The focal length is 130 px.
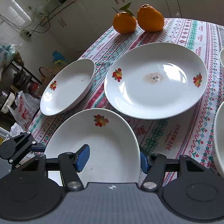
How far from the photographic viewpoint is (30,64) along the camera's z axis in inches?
54.28

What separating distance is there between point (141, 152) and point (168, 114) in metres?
0.069

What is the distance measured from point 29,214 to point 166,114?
17.2cm

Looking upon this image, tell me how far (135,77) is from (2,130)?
1.079 m

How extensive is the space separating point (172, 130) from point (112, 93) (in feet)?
0.377

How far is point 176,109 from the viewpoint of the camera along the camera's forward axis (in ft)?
0.538

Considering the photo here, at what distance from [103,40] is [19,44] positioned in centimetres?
111.3

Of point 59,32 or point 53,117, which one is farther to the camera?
point 59,32

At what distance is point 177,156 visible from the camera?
0.146m

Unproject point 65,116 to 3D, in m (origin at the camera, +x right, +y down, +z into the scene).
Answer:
(-0.109, 0.010, 0.287)

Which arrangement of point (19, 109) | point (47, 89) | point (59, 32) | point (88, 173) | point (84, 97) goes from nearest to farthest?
1. point (88, 173)
2. point (84, 97)
3. point (47, 89)
4. point (19, 109)
5. point (59, 32)

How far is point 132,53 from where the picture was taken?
0.831 ft

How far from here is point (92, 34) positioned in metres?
1.266

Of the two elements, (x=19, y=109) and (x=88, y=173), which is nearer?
(x=88, y=173)

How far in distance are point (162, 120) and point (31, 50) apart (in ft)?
6.048

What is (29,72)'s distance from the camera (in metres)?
1.169

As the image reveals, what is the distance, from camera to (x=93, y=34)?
1254 mm

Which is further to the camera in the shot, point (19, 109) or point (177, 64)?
point (19, 109)

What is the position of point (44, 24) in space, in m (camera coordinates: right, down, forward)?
(-0.923, -1.234, 1.286)

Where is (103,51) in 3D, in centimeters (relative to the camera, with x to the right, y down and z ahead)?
(-2.6, -19.1, 37.2)

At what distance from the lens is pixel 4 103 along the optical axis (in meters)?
0.987

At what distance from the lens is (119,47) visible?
34.8cm

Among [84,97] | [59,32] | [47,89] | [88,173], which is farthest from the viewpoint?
[59,32]
